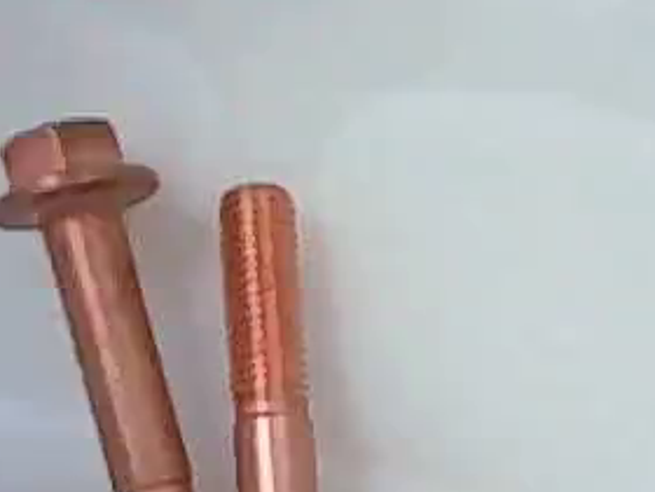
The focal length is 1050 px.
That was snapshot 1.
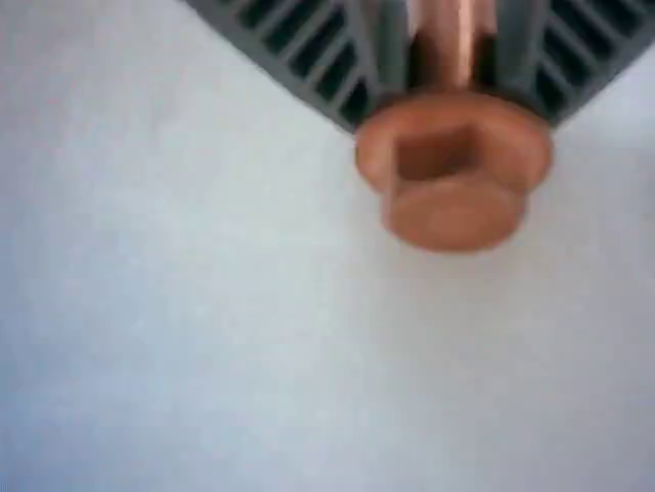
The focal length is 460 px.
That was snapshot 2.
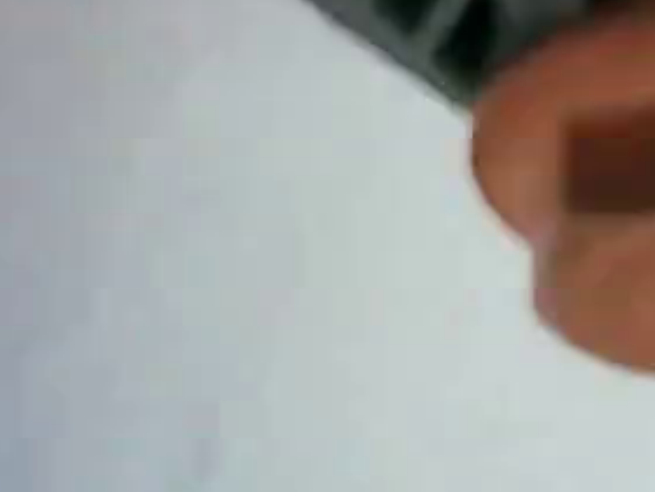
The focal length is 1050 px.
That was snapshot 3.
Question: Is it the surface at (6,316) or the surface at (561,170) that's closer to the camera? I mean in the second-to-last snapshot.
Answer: The surface at (561,170).

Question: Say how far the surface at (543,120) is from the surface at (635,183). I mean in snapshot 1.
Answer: 2.6 centimeters.

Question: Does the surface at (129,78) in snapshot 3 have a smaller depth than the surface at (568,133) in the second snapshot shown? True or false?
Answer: False.

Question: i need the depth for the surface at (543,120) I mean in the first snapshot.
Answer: 24.9 centimeters.

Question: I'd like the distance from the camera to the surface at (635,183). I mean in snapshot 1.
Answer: 24.5 centimeters.

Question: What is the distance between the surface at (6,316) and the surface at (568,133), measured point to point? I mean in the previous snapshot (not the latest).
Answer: 18.1 centimeters.

